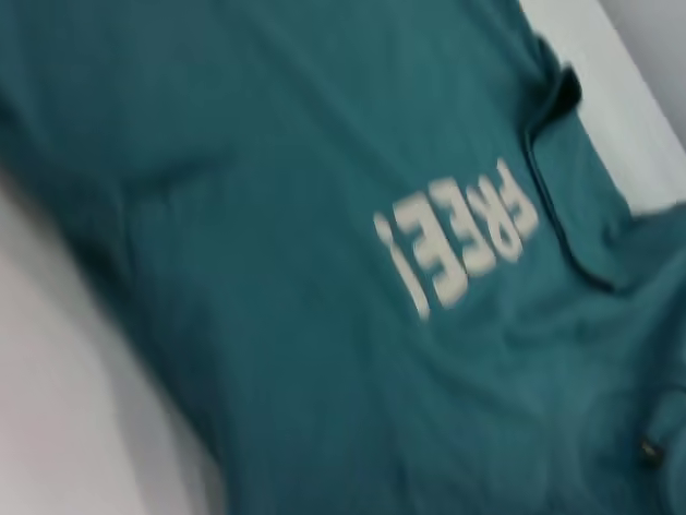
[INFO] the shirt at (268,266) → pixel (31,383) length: 99 mm.
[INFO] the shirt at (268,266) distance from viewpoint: 262 mm.
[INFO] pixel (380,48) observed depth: 384 mm.
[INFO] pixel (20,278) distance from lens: 200 mm.
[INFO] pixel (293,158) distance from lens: 298 mm.
